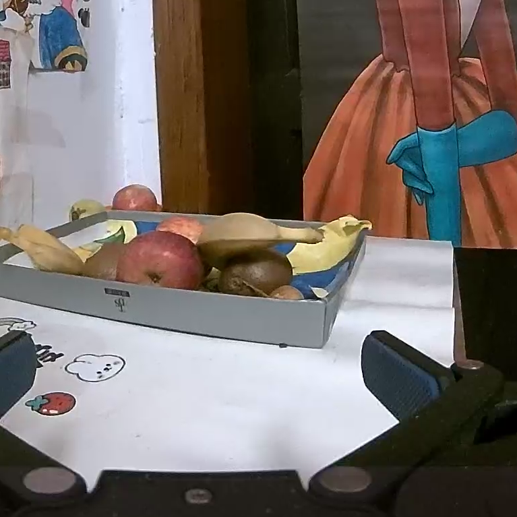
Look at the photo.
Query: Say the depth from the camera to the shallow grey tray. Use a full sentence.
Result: In camera coordinates, the shallow grey tray has a depth of 0.346m.
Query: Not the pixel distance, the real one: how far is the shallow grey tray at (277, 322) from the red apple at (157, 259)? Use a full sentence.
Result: A straight line from the shallow grey tray at (277, 322) to the red apple at (157, 259) would be 0.106m long.
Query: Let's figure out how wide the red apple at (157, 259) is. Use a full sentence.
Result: Side to side, the width of the red apple at (157, 259) is about 0.044m.
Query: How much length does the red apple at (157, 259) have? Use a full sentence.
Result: The span of the red apple at (157, 259) along its longest direction is 0.065m.
